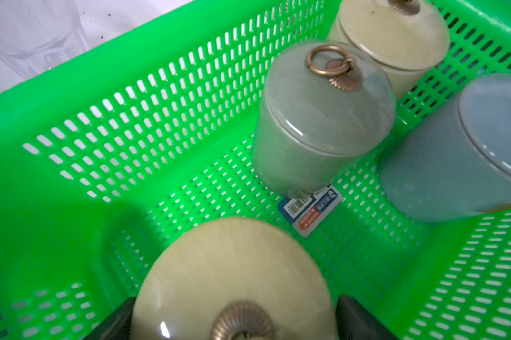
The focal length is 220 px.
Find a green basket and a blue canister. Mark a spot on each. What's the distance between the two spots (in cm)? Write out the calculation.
Green basket: at (103, 157), depth: about 14.3 cm
Blue canister: at (468, 165), depth: about 13.3 cm
Offset in the image plane: about 23.1 cm
Depth offset = 14.3 - 13.3 = 1.0 cm
Total distance = sqrt(offset in the image plane^2 + depth offset^2) = sqrt(23.1^2 + 1.0^2) = 23.1 cm
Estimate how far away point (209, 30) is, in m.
0.135
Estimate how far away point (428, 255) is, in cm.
18.3
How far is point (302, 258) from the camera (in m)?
0.082
